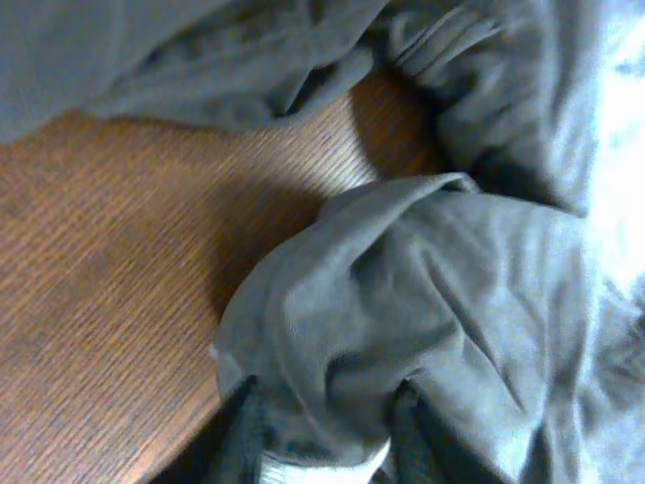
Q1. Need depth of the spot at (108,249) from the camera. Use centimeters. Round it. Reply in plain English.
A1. From the viewpoint of this photo, the spot at (108,249) is 13 cm away.

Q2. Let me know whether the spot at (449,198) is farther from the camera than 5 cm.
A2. yes

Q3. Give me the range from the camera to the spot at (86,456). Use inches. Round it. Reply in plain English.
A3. The z-distance from the camera to the spot at (86,456) is 5 in.

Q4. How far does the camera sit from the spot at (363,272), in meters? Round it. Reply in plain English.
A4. From the lens, the spot at (363,272) is about 0.11 m away.

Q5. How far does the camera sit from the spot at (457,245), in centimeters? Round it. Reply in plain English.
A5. The spot at (457,245) is at a depth of 12 cm.

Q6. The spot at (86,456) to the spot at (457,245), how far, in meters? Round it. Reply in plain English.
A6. The distance separating the spot at (86,456) and the spot at (457,245) is roughly 0.13 m.

